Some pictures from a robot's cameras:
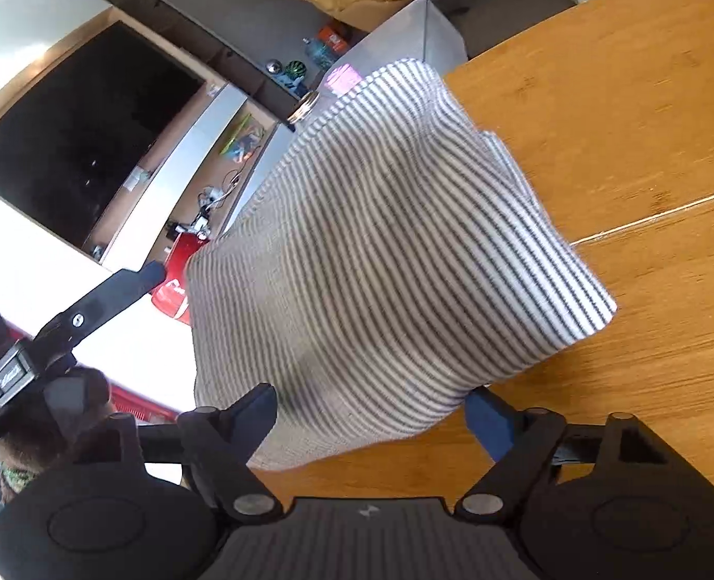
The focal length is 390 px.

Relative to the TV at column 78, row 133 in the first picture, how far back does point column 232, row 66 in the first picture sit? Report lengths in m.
0.892 m
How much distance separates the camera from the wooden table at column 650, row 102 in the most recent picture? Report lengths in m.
0.150 m
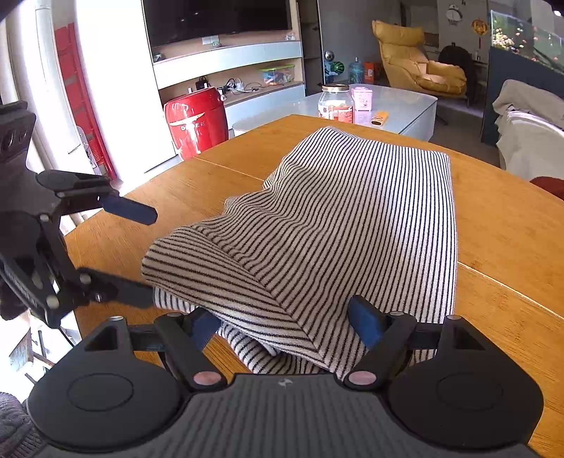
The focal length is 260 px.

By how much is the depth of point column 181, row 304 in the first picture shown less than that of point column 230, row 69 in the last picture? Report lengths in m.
1.135 m
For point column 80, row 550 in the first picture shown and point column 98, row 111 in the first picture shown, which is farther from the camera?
point column 98, row 111 in the first picture shown
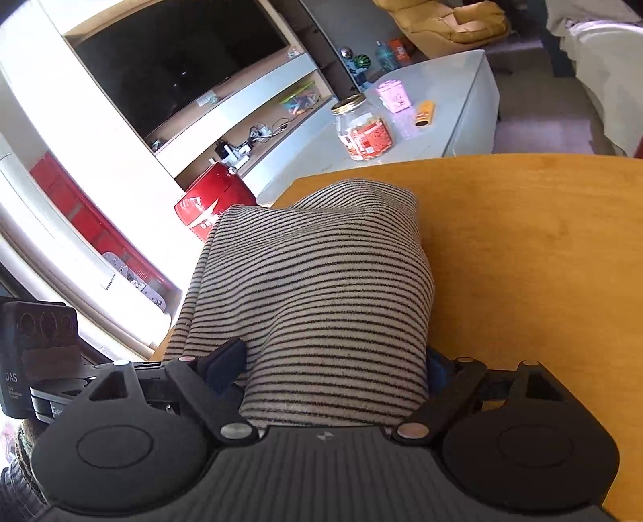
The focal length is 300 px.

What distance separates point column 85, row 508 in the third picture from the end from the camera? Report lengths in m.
0.045 m
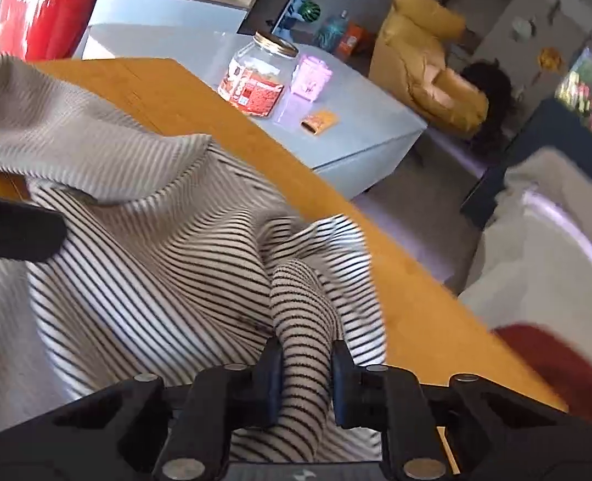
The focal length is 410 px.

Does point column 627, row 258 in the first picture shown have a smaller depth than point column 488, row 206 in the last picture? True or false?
true
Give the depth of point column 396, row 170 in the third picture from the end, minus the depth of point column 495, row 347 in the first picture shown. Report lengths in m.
0.126 m
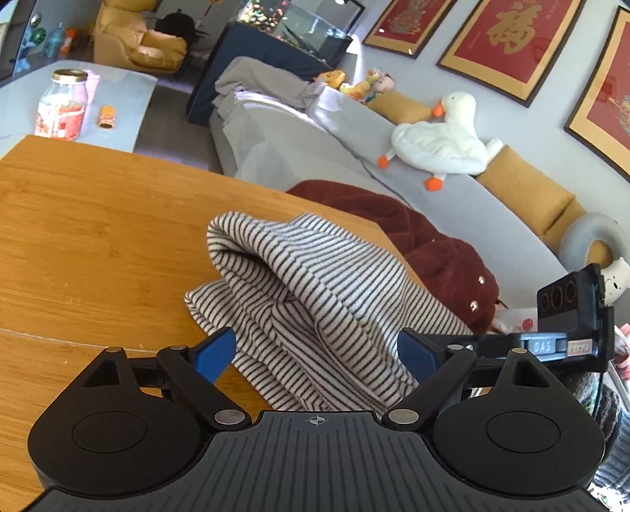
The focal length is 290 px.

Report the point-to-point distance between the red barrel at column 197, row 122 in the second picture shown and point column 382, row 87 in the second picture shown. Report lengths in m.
1.147 m
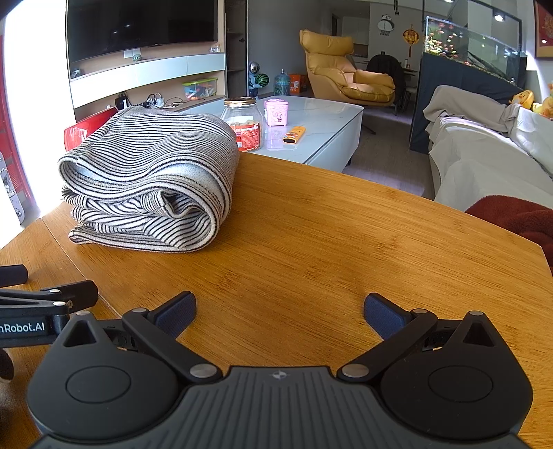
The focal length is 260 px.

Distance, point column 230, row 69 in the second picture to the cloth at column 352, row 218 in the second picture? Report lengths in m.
2.542 m
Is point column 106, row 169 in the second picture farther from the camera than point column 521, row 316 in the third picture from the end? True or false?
true
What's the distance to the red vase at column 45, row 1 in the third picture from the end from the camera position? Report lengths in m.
0.646 m
